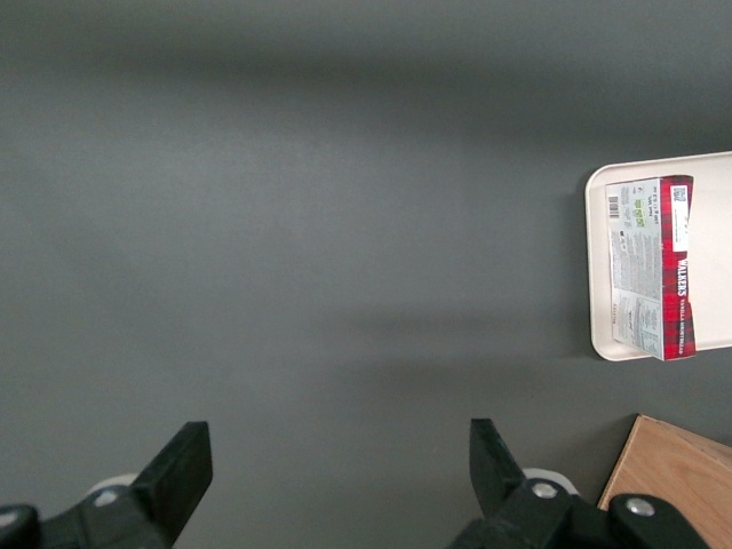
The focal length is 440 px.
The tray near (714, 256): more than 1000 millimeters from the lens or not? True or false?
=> false
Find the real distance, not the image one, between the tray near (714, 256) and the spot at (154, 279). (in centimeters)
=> 75.0 centimeters
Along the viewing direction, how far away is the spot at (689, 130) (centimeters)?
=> 58.2 centimeters
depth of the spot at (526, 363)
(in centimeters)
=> 60.8 centimeters
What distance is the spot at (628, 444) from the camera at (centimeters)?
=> 61.4 centimeters
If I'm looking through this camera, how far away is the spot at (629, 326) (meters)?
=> 0.592 meters
